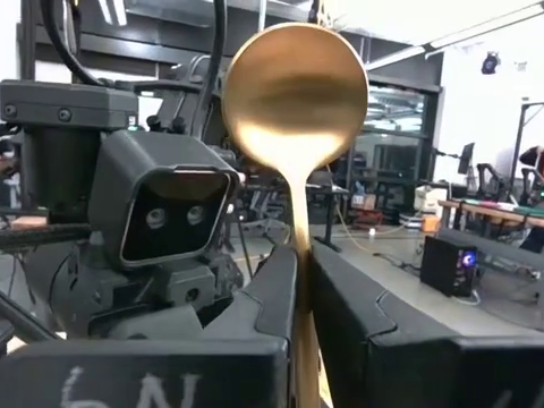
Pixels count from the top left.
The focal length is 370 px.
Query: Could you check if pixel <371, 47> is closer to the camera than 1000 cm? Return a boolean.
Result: True
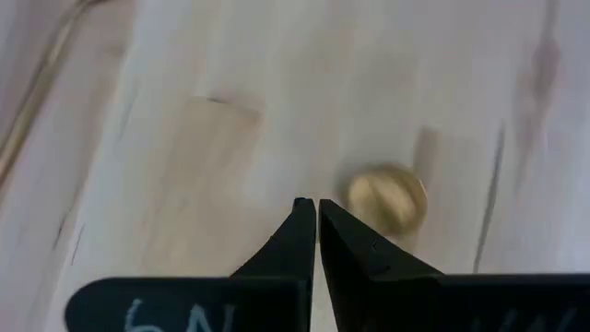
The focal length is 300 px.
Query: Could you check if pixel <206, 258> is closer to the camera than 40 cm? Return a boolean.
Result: True
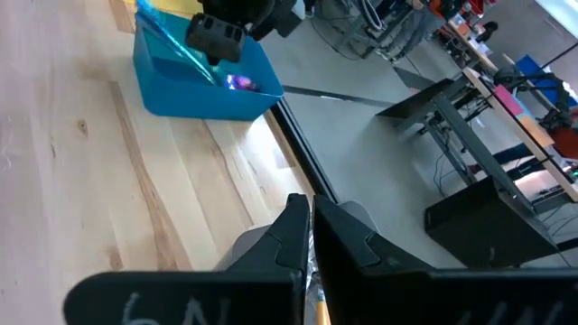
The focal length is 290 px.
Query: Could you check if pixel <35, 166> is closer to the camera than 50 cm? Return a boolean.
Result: True
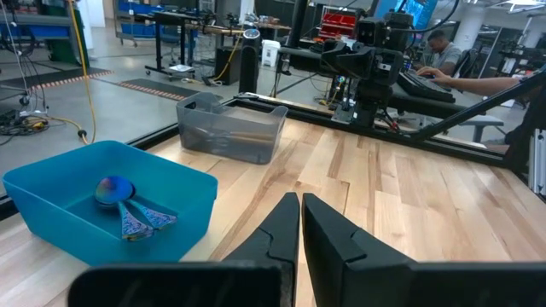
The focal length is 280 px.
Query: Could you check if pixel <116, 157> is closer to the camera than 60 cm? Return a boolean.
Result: True
